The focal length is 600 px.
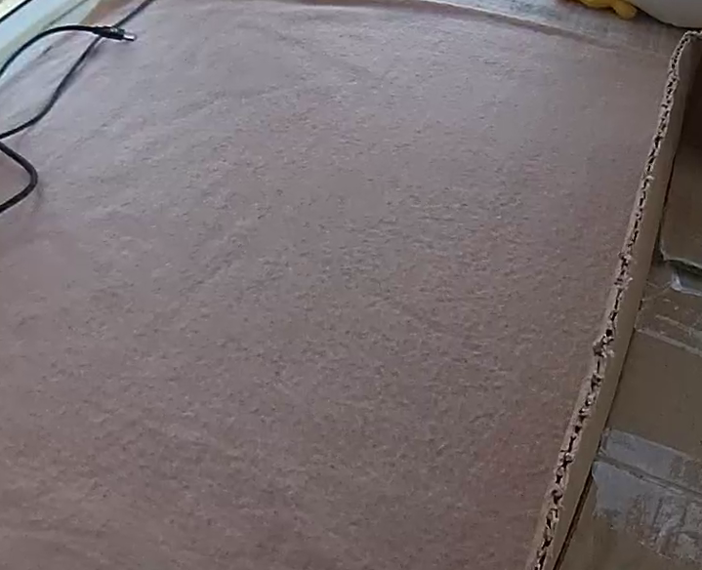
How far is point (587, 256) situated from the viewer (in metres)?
0.20

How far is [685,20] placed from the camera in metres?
0.32

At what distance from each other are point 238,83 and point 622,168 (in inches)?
7.64

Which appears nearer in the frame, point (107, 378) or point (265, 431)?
point (265, 431)

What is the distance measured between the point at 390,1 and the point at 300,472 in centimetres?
30.3

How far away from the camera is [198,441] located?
17.7 centimetres

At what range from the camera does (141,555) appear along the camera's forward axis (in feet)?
0.51

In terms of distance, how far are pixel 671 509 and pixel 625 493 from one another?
14mm

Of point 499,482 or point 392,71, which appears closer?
point 499,482

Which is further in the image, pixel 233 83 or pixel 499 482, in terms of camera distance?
pixel 233 83

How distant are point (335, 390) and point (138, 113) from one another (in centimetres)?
20.9

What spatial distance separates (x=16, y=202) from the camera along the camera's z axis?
0.882 feet

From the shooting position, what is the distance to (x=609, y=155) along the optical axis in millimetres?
240

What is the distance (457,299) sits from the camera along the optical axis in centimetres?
19.8

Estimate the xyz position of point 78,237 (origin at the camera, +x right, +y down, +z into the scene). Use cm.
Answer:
(-11.9, -2.6, 24.8)

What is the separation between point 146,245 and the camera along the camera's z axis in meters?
0.24

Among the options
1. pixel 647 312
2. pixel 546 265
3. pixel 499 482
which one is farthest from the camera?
pixel 546 265

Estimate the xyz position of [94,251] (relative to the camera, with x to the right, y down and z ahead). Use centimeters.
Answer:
(-10.7, -1.8, 24.0)

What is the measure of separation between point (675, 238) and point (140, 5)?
409 mm

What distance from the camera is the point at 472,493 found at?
156 millimetres

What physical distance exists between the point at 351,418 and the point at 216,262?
8.5cm

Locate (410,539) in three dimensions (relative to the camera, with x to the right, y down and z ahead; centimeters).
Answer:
(1.5, 6.7, 15.0)

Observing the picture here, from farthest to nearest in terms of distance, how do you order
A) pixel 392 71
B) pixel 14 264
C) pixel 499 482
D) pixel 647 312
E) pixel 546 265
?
pixel 392 71, pixel 14 264, pixel 546 265, pixel 647 312, pixel 499 482
